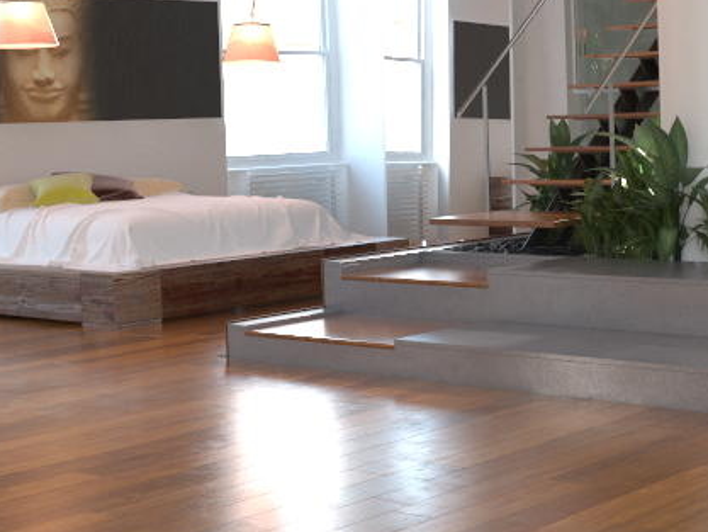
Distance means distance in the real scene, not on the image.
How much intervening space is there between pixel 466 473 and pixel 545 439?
1.57 ft

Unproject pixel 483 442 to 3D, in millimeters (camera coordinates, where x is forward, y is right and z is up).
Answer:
(4799, 410, -556)

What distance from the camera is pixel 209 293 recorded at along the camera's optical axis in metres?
8.27

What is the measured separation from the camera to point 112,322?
7.85m

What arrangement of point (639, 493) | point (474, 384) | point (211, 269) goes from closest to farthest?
1. point (639, 493)
2. point (474, 384)
3. point (211, 269)

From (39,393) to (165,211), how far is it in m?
2.57

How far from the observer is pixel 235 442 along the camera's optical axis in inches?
197

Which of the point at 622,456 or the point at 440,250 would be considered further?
the point at 440,250

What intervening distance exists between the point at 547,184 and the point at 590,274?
1608 mm

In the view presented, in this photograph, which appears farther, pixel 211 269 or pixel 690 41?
pixel 211 269

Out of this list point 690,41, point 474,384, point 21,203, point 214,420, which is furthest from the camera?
point 21,203

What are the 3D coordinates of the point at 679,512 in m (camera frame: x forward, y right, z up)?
(3.85, 0.83, -0.63)

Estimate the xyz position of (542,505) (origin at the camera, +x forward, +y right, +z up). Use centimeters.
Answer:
(400, 50, -63)

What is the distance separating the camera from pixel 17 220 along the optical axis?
8995mm

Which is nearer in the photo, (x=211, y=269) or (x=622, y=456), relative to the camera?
(x=622, y=456)

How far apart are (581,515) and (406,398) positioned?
1.78m

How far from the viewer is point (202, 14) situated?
11.1 m

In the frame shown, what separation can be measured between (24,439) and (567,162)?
12.5 ft

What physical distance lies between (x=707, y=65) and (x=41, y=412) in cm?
306

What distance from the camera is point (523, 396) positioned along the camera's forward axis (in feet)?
18.1

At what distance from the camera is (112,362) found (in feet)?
22.3

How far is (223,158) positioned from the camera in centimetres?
1131

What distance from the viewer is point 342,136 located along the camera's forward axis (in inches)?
489
